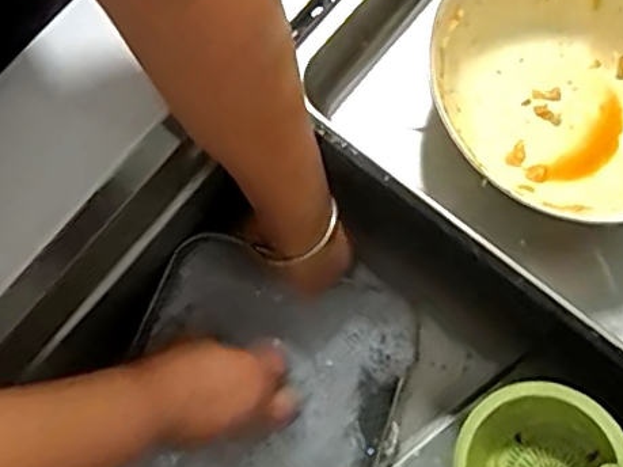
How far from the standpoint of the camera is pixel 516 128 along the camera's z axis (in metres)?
0.558

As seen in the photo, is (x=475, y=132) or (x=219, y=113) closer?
(x=219, y=113)

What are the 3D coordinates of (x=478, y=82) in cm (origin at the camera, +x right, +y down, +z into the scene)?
(12.5, -11.4, 56.4)

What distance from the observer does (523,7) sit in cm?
55.9

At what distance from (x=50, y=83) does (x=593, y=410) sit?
389 millimetres

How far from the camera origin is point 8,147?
0.480m

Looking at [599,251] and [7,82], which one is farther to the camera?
[599,251]

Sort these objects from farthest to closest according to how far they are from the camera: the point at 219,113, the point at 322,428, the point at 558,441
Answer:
1. the point at 322,428
2. the point at 558,441
3. the point at 219,113

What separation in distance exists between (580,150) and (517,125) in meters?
0.048

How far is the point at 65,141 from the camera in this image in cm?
48.3

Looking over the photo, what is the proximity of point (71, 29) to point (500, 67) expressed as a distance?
307 millimetres

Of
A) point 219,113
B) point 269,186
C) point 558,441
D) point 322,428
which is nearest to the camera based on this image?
point 219,113

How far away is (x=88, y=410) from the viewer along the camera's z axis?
1.466ft

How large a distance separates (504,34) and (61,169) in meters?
0.330

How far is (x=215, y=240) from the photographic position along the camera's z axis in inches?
23.64

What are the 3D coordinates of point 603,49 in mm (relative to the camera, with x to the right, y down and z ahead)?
(218, -138, 556)

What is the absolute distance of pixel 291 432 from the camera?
589 mm

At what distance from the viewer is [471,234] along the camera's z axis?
46.5 centimetres

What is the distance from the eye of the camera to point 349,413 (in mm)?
587

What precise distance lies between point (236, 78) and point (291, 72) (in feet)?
0.112

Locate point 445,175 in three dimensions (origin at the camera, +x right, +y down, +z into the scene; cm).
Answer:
(10.0, -4.4, 56.7)

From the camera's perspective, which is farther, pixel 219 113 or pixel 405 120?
pixel 405 120

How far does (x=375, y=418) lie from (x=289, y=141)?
0.249m
